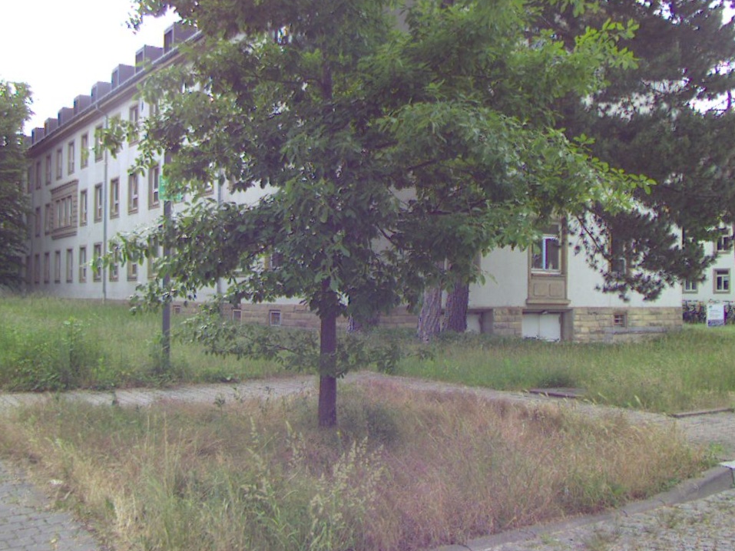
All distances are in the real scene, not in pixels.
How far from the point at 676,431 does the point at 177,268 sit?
4842mm

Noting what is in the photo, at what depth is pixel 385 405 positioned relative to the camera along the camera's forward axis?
8.24 meters

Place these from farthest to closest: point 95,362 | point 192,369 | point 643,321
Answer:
point 643,321
point 192,369
point 95,362

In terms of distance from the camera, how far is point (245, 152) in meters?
7.05

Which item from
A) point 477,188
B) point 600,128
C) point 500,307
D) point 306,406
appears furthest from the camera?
point 500,307

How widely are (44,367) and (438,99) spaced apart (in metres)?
7.38

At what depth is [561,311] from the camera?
29.4 m

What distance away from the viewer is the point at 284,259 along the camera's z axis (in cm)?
600

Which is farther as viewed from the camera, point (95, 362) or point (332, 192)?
point (95, 362)

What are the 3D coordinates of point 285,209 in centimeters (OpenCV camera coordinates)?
(-67, -51, 609)

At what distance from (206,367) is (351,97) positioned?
641cm

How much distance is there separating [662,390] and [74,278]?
143 feet

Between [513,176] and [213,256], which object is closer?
[213,256]

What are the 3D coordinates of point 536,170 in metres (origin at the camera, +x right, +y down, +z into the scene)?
(1.74, -1.06, 8.23)

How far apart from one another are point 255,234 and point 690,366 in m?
7.45

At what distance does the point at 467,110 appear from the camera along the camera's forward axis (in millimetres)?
6950

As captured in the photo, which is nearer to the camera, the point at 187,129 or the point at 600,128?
the point at 187,129

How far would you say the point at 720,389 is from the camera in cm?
1062

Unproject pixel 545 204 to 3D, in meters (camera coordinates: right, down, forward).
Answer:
(1.87, -0.73, 8.38)

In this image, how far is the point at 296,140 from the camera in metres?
6.13

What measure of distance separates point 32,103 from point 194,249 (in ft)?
171

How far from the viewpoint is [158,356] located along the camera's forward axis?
37.9ft

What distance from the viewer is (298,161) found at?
6558mm
